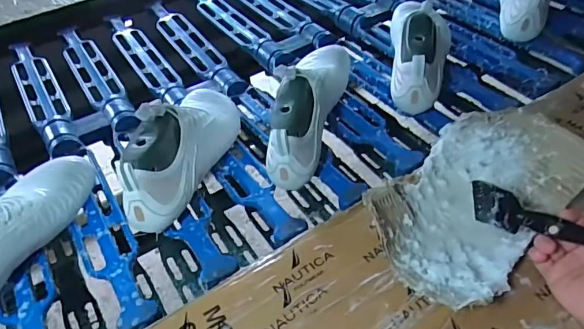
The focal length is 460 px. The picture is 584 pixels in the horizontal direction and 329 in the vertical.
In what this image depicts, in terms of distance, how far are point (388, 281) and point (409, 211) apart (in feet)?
0.237

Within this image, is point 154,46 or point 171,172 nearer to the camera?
point 171,172

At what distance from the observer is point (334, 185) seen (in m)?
0.599

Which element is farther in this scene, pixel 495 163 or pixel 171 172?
pixel 171 172

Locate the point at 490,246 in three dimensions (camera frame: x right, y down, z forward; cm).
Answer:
(19.3, 8.0, 44.4)

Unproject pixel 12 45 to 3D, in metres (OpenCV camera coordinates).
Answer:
(-0.571, -0.244, 0.933)

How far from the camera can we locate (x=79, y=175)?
0.583m

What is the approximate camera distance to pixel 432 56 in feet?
2.114

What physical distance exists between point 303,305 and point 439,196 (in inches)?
7.27

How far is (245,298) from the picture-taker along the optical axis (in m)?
0.434

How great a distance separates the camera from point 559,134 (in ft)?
1.464

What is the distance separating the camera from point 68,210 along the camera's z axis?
561 mm

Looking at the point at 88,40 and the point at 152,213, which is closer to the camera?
the point at 152,213

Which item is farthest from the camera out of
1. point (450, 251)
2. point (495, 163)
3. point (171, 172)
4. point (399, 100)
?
point (399, 100)

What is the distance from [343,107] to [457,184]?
0.849 feet

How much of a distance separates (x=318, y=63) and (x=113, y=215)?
0.373 m

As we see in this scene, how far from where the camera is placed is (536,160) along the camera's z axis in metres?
0.470

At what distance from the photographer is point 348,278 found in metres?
0.441

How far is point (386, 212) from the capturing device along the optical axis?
428 mm

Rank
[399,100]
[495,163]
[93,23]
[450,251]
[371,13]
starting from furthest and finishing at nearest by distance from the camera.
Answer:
[93,23] > [371,13] > [399,100] > [495,163] > [450,251]

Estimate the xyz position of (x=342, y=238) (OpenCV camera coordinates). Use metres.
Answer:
(0.053, 0.077, 0.478)

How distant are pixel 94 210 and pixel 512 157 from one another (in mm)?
505

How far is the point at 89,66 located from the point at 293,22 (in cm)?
40.4
